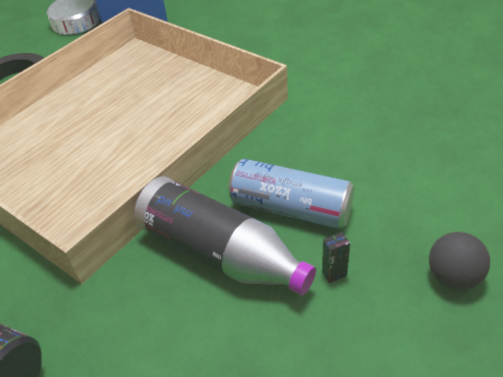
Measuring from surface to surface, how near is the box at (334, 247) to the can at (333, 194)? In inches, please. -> 1.4
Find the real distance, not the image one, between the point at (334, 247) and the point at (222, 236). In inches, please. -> 4.3
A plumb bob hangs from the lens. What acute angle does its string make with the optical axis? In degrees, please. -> 44
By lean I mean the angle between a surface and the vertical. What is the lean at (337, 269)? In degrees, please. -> 0
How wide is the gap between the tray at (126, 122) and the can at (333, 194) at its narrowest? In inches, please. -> 2.1
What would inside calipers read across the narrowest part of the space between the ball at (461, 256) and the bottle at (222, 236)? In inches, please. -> 4.4
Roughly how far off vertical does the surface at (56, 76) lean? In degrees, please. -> 0
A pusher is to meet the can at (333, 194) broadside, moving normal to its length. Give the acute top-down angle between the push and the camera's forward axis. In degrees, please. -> 21
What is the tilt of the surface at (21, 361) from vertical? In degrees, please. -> 0
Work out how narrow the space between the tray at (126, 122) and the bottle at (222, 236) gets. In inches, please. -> 0.3
